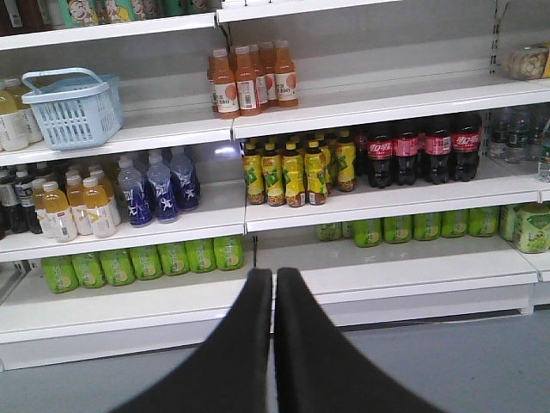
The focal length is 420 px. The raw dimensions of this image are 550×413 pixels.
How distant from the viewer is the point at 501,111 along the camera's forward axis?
4.902 ft

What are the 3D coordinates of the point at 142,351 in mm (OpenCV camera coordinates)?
(-391, 476, 1287)

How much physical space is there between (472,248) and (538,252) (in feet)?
0.65

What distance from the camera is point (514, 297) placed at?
4.503ft

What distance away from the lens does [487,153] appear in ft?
5.17

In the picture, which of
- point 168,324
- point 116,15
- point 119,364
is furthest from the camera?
point 168,324

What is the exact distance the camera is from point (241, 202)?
4.755 ft

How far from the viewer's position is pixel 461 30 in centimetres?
142.0

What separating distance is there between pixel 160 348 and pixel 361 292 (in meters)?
0.69

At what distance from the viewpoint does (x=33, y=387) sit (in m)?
1.25

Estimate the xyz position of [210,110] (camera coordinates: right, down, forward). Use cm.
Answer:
(-18.7, -25.1, 129.5)

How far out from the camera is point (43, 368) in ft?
4.23

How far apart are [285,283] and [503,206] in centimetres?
155.4

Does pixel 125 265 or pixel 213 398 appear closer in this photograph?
pixel 213 398

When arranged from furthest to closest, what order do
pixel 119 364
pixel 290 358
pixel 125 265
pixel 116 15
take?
pixel 125 265, pixel 119 364, pixel 116 15, pixel 290 358

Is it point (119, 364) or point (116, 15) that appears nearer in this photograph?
point (116, 15)

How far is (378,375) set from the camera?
68 millimetres

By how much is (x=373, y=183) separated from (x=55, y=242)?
0.98 meters

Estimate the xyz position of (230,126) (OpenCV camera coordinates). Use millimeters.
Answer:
(-104, -164, 1055)

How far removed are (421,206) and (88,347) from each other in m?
1.07

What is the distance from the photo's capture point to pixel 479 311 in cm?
139.7

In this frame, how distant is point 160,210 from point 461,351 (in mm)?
1013

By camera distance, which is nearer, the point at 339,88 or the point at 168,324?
the point at 168,324
